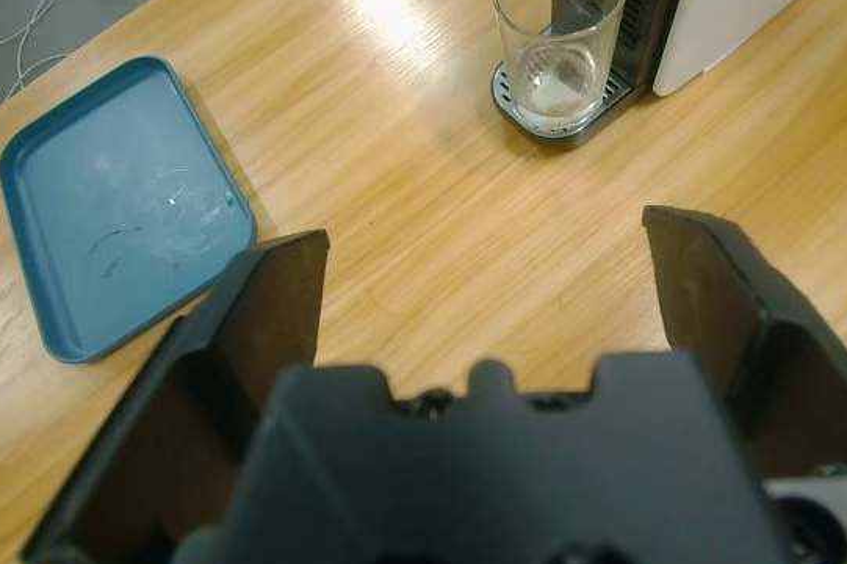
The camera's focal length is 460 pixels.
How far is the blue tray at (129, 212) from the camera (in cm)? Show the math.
Real size ≈ 17.0 cm
Edges: (21, 260), (215, 152)
Size in pixels = √((215 − 21)² + (260 − 152)²) = 222 px
Distance from the camera = focal length × real size / size in pixels = 460 × 17.0 / 222 = 35.2 cm
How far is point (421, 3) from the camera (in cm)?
40.2
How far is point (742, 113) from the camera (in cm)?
33.3
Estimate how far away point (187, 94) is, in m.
0.397
